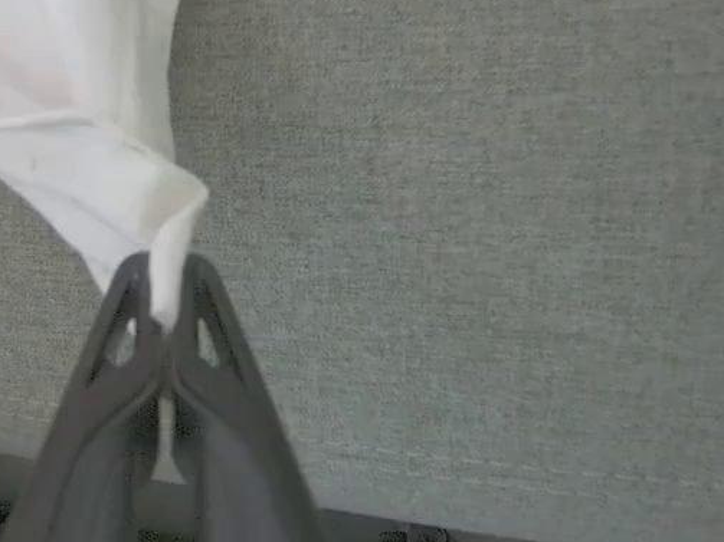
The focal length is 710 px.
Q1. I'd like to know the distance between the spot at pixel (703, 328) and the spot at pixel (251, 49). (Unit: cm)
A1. 10.5 cm.

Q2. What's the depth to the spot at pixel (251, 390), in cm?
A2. 7.9 cm.

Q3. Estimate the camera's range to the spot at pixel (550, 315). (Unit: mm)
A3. 161 mm.

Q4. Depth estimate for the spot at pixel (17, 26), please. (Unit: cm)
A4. 11.8 cm.

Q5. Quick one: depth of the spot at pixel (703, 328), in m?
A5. 0.160 m.

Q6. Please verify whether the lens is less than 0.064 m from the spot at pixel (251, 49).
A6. Nope.

